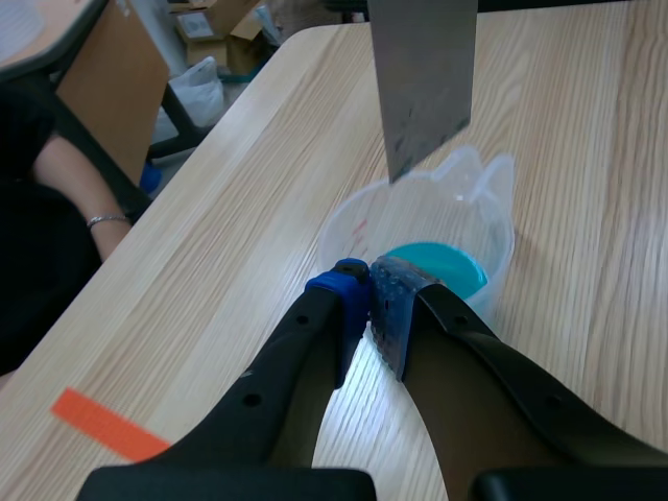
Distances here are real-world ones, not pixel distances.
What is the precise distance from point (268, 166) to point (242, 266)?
4.77 inches

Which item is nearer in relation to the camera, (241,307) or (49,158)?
(241,307)

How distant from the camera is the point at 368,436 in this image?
23.4 cm

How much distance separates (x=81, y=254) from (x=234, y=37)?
1805 mm

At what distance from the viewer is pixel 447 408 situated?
0.09m

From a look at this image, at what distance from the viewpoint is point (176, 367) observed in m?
0.30

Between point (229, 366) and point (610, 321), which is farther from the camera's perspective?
point (229, 366)

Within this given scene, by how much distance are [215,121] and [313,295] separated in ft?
6.51

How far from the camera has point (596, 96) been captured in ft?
1.14

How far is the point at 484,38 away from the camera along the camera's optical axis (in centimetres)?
44.3

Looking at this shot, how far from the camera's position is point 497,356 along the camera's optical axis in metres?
0.07

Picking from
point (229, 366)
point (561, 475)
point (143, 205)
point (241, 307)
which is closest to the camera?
point (561, 475)

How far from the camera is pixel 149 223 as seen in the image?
0.41m

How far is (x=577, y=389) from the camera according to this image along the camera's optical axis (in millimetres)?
219

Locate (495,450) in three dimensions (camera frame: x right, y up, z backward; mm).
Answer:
(28, -34, -72)

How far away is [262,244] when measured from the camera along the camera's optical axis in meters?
0.35

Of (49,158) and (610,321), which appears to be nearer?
(610,321)

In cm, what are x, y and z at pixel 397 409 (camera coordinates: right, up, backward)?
(3.5, -8.8, -23.8)

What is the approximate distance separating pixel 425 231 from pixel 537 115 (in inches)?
7.34

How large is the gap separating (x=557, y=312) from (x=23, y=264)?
0.56 m

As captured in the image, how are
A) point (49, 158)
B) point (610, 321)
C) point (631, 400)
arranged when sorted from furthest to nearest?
point (49, 158), point (610, 321), point (631, 400)

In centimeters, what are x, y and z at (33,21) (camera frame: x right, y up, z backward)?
(-69.4, 54.5, -93.3)

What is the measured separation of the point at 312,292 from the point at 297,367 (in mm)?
31
